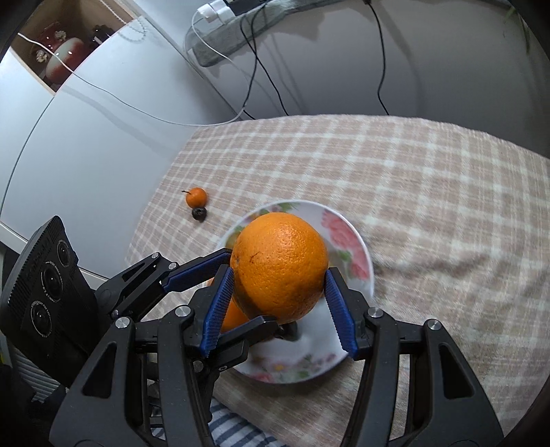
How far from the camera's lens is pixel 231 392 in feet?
0.584

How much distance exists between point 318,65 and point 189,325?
46.9 cm

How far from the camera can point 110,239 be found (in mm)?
412

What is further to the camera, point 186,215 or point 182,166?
point 182,166

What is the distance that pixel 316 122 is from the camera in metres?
0.304

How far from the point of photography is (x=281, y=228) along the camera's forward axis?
0.113 meters

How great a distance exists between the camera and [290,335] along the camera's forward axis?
0.573 ft

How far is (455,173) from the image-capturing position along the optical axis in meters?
0.166

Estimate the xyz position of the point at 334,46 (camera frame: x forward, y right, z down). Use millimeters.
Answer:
(290, 109, -319)

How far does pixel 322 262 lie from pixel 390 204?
130 millimetres

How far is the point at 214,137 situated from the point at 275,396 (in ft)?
1.592

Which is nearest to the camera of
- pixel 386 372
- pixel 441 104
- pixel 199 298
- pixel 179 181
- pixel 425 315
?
pixel 386 372

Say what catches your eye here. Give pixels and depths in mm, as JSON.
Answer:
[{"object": "white floral ceramic plate", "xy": [347, 237], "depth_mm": 176}, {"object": "large round orange", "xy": [280, 266], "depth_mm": 104}]

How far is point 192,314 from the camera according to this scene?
7.2 centimetres

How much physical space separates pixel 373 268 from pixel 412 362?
124mm

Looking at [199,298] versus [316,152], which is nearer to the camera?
[199,298]

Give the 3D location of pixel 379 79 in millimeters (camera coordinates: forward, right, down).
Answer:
(312, 200, -269)

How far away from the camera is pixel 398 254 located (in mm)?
170
